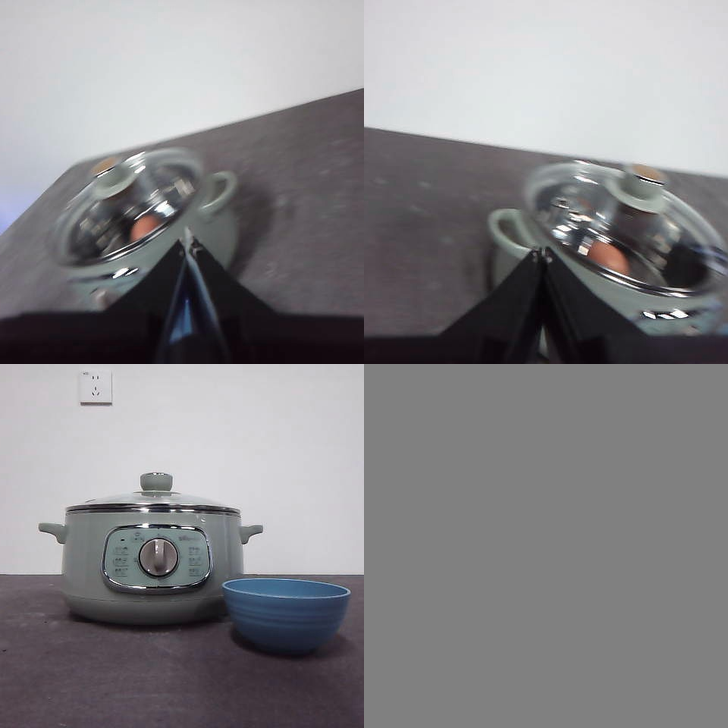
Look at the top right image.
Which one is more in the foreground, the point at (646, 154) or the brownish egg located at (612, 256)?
I'd say the brownish egg located at (612, 256).
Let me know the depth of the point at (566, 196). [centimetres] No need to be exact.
Estimated at 49 cm.
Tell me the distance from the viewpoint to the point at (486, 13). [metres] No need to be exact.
Somewhere near 0.72 m.
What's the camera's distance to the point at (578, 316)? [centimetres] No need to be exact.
I'd estimate 9 cm.
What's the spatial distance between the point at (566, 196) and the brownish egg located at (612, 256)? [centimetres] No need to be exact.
~9 cm
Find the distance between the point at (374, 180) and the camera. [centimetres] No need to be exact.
59 cm or so.
